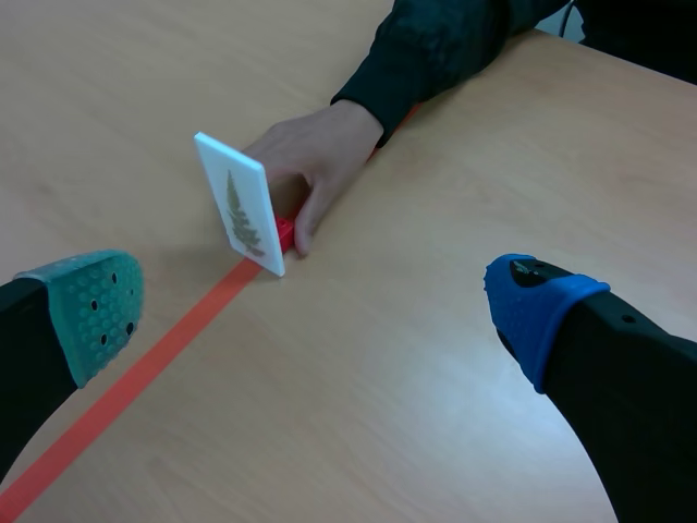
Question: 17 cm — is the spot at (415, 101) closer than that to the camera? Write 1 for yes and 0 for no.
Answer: 0

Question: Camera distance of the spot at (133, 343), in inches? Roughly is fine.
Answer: Roughly 13 in.

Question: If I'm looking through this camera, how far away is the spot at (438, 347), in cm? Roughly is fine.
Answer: Roughly 33 cm.

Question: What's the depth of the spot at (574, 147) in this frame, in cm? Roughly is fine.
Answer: Roughly 44 cm.

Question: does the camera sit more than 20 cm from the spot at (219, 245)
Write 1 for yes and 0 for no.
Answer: 1

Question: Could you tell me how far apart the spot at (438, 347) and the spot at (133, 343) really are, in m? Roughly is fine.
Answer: Roughly 0.24 m.

